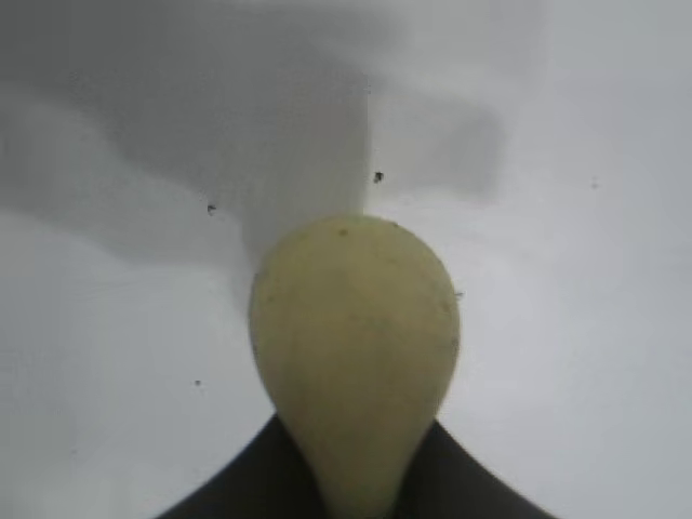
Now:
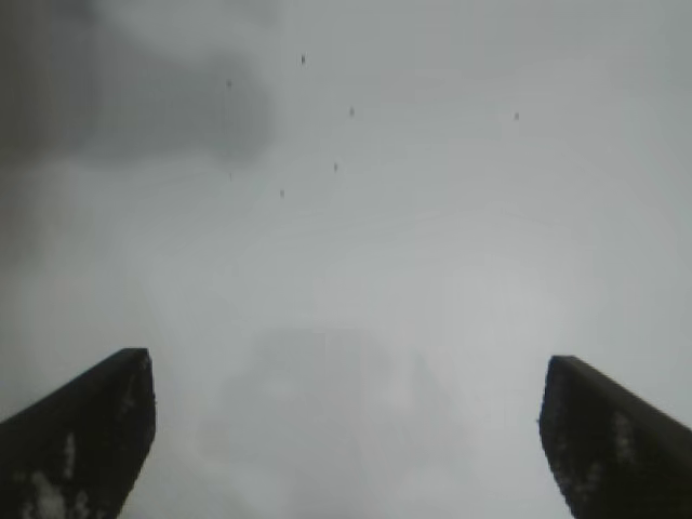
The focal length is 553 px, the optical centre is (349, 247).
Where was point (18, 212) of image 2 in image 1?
out of view
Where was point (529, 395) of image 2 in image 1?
out of view
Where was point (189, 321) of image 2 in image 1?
out of view
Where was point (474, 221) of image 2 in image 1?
out of view
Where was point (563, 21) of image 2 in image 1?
out of view
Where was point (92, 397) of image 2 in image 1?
on the gripper
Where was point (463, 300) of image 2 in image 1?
out of view
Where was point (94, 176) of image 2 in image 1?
out of view
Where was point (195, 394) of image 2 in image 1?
out of view
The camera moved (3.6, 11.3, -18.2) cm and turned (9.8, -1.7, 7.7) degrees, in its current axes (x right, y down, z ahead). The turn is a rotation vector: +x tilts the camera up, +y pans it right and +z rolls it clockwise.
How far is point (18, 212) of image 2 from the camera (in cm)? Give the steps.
In image 1: out of view, so can't triangulate
Depth by eye ≈ 34.2 cm
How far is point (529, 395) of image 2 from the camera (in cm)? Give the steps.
In image 1: out of view, so can't triangulate
Depth by eye ≈ 36.4 cm
